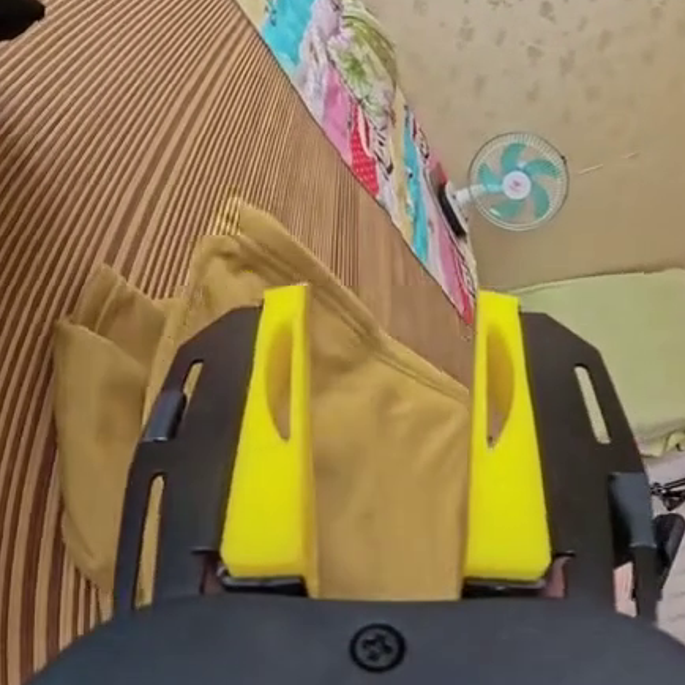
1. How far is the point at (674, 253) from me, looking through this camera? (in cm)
227 centimeters
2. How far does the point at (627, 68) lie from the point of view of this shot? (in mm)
1357 millimeters
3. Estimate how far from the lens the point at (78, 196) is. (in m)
0.32 meters
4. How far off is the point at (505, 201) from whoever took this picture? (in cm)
164 centimeters
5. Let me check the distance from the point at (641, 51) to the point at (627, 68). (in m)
0.10 meters
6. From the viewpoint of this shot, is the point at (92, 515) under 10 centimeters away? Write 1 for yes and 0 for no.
0
